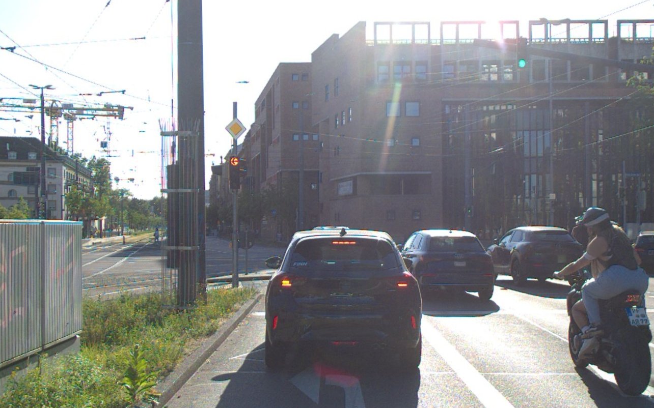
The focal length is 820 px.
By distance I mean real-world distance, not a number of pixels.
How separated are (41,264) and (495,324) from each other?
7.66 meters

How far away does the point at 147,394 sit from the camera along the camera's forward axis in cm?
684

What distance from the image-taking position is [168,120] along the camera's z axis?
45.2 ft

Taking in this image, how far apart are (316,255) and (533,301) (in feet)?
30.7

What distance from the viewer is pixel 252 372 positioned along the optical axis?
8577 mm

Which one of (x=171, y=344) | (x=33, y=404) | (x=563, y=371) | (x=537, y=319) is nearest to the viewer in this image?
(x=33, y=404)

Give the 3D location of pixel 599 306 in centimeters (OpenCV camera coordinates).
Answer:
(262, 94, 778)

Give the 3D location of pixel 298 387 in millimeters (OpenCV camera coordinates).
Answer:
(-271, 1654, 7736)

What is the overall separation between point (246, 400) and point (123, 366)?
1492 millimetres

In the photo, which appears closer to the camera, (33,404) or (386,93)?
(33,404)

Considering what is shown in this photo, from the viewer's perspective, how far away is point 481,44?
22.4 metres

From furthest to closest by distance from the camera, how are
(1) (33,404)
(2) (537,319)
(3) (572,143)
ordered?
(3) (572,143), (2) (537,319), (1) (33,404)

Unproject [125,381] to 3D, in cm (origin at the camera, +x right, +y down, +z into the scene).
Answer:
(-185, 156, 765)

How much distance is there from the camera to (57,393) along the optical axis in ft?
22.9

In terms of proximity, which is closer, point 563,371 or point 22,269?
point 22,269

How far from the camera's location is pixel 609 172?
73.9 meters

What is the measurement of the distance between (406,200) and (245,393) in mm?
70645

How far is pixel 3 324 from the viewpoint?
6290 millimetres

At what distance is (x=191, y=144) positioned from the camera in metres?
13.8

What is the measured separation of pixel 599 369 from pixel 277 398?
140 inches

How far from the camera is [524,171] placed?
2941 inches

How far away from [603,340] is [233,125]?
15074 millimetres
